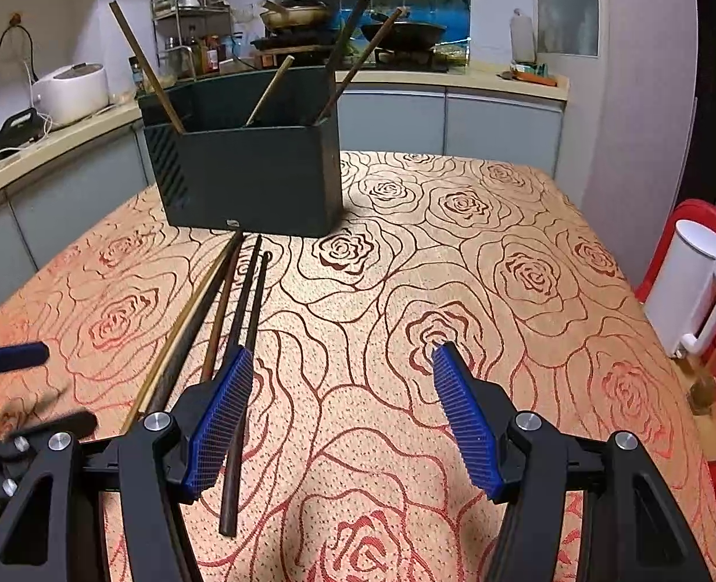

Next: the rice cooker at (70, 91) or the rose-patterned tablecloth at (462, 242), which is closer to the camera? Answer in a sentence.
In the comparison between the rice cooker at (70, 91) and the rose-patterned tablecloth at (462, 242), the closer to the camera is the rose-patterned tablecloth.

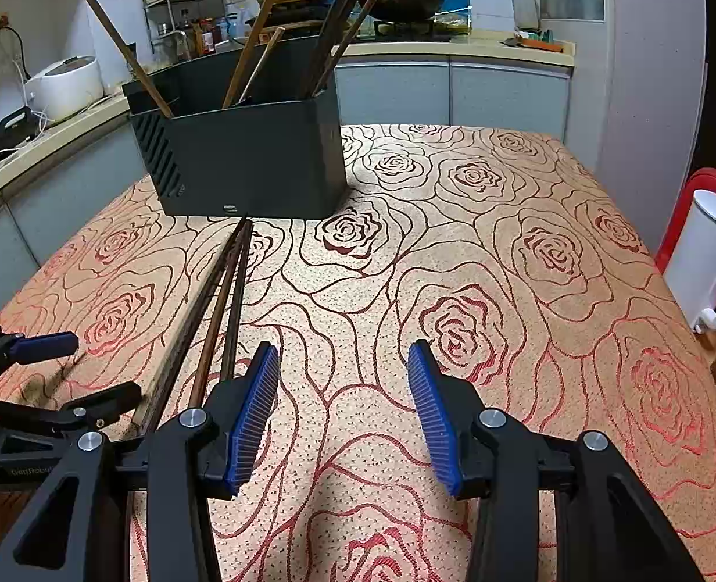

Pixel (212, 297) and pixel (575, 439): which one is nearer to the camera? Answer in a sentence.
Of pixel (212, 297) and pixel (575, 439), nearest the camera position is pixel (575, 439).

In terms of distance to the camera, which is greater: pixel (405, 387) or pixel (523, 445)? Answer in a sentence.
Between pixel (405, 387) and pixel (523, 445), the one lying at greater depth is pixel (405, 387).

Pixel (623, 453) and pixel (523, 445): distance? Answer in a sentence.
Measured point to point, pixel (623, 453) and pixel (523, 445) are 133 mm apart.

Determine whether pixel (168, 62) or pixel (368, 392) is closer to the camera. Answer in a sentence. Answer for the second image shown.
Between pixel (168, 62) and pixel (368, 392), the one closer to the camera is pixel (368, 392).

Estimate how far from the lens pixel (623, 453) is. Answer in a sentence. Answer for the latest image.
The range from the camera to pixel (623, 453) is 136 mm.

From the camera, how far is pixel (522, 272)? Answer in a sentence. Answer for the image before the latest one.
The depth of pixel (522, 272) is 298 mm.

